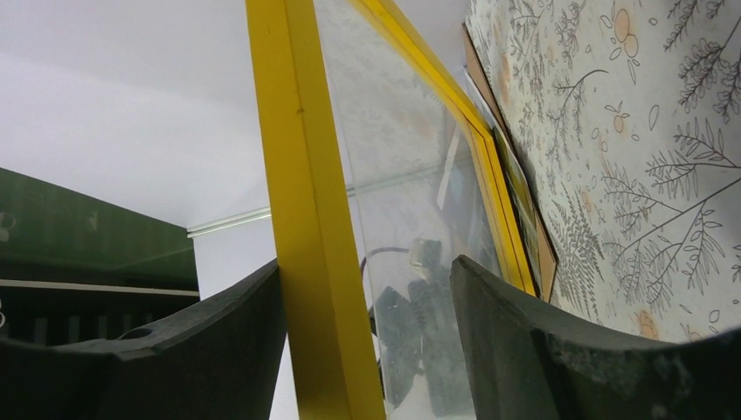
(1) How much left-right adjustment before the fingers are lined up with the yellow bar at [335, 369] in m? Answer in a sentence.
Solution: The lateral shift required before the jaws line up with the yellow bar at [335, 369] is 0.010 m left.
